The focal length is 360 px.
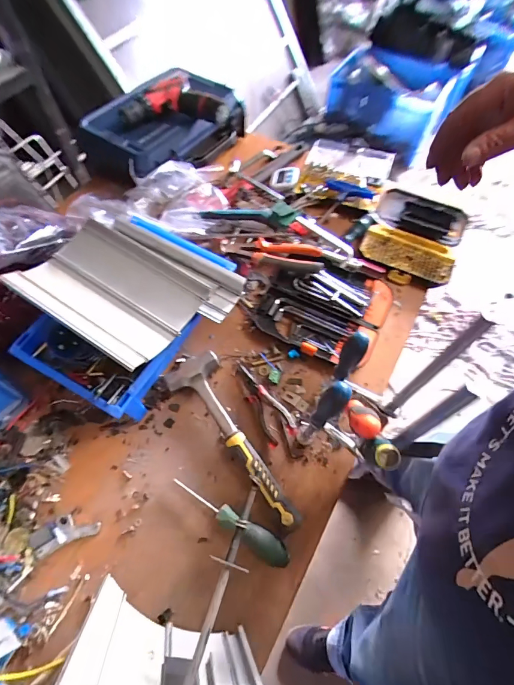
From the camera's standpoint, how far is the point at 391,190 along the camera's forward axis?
790 mm

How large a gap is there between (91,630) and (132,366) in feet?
0.885

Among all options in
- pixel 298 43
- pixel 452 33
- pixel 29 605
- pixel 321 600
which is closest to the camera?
pixel 29 605

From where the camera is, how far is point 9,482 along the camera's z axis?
20.33 inches

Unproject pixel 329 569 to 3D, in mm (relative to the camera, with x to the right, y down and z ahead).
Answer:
(207, 651, 1038)

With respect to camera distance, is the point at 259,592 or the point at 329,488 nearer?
the point at 259,592

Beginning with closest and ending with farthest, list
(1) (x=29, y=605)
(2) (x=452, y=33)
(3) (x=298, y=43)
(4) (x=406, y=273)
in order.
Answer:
(1) (x=29, y=605) < (4) (x=406, y=273) < (2) (x=452, y=33) < (3) (x=298, y=43)

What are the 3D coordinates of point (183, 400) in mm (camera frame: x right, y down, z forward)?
(-120, 96, 593)

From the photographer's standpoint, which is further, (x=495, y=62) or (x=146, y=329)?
(x=495, y=62)

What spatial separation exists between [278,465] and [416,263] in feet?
1.528

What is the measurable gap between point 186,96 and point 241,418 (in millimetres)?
675

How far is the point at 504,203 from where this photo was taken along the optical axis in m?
1.624

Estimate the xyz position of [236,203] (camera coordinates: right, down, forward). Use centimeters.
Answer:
(-4.2, -29.2, 76.3)

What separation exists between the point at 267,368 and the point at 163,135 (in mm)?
547

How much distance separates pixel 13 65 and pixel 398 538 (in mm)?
1501

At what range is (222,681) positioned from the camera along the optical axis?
35.8 cm

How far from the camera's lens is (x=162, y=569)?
488 mm

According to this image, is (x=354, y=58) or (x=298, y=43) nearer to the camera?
(x=354, y=58)

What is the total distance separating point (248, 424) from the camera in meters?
0.570

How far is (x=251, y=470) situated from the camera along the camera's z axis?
51.6 centimetres

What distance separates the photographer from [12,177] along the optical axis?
0.992m

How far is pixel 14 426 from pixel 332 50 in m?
2.504

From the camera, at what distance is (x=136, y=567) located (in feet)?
1.598
